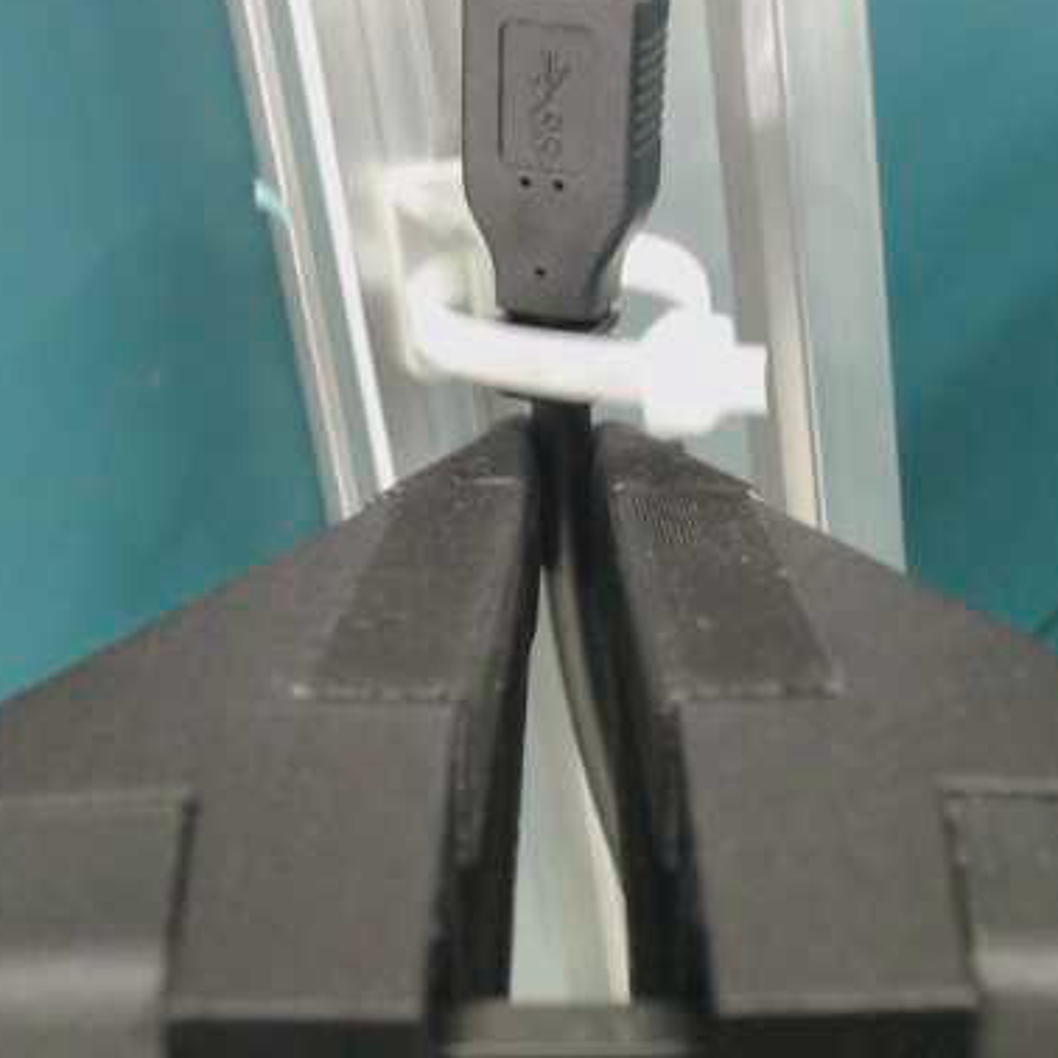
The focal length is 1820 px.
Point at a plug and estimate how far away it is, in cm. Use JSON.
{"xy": [566, 29], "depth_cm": 14.3}
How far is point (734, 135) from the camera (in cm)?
18.0
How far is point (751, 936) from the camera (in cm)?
7.1
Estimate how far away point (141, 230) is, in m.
0.189
